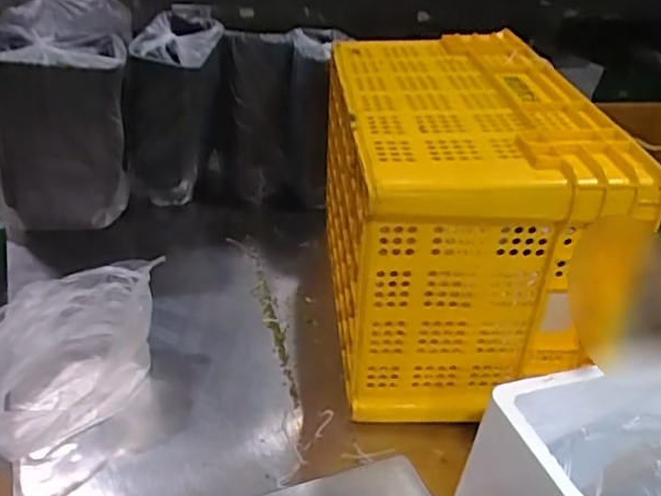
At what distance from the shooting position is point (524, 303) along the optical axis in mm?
762

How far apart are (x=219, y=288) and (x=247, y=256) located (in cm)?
9.4

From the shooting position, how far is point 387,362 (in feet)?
2.64

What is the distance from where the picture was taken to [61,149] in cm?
98.9

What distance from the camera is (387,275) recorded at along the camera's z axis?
728 mm

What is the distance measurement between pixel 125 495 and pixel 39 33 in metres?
0.69

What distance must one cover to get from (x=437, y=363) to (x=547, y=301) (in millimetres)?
158

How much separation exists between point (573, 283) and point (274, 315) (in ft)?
1.54

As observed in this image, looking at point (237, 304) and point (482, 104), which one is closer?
point (482, 104)

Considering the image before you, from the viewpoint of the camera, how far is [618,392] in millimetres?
695

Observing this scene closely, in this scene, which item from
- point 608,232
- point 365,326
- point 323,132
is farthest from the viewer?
point 323,132

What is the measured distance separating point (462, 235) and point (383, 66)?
1.394ft

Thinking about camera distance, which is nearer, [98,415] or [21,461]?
[21,461]

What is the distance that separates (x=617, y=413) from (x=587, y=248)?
0.638 ft

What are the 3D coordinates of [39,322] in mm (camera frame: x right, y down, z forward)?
(-399, 102, 870)

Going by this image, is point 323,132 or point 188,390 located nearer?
point 188,390

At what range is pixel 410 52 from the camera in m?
1.10

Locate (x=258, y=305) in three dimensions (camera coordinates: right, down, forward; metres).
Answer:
(-0.118, 0.094, 1.037)

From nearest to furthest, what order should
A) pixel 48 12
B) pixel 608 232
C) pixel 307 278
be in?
1. pixel 608 232
2. pixel 48 12
3. pixel 307 278

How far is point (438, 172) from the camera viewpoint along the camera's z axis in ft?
2.27

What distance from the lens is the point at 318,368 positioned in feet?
3.03

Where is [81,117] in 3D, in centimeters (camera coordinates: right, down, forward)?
(-37.1, -19.4, 95.3)

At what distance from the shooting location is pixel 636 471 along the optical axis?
2.249 ft
